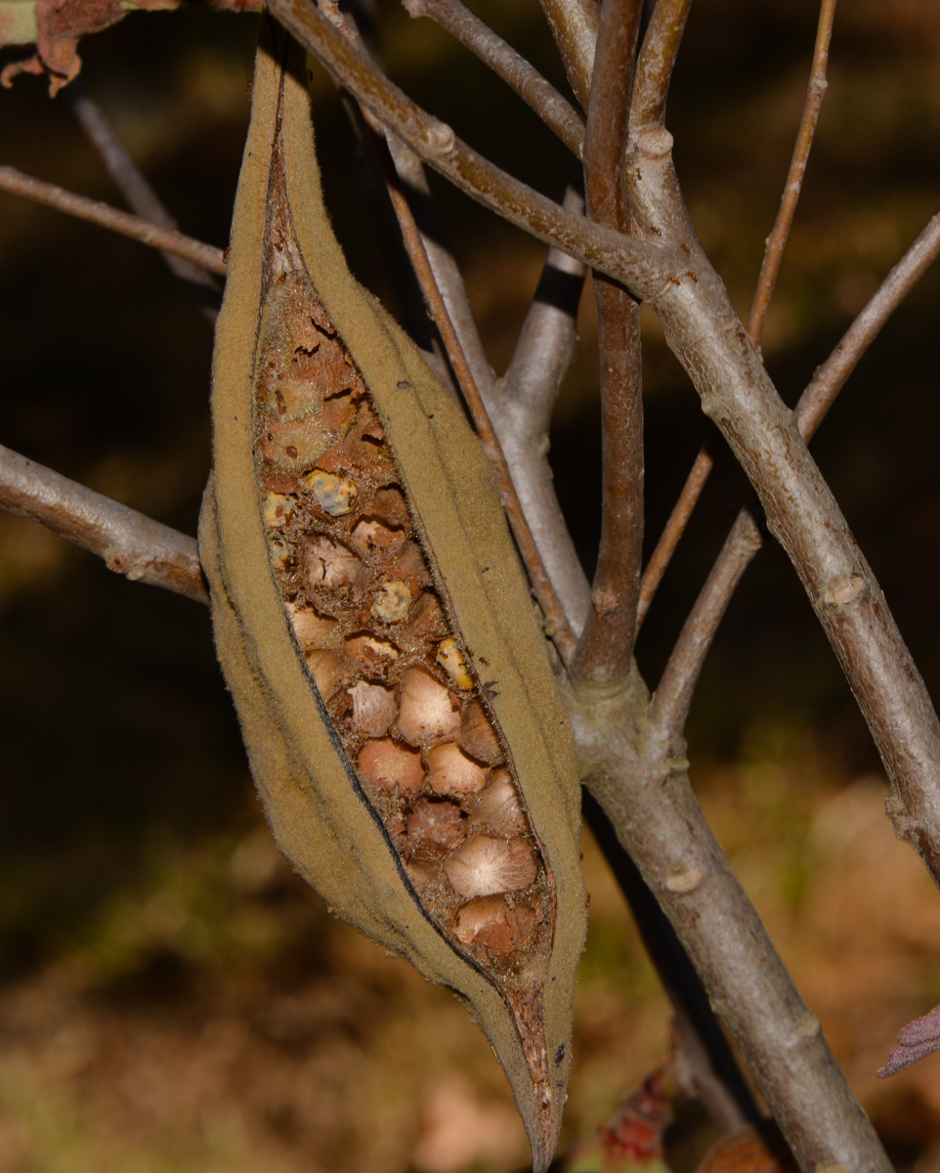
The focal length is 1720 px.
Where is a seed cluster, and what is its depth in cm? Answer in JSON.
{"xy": [389, 638], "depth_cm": 15.4}
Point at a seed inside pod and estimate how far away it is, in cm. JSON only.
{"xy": [491, 866], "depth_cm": 15.3}
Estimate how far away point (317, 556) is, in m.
0.153
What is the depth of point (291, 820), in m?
0.152
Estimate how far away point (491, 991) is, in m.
0.153
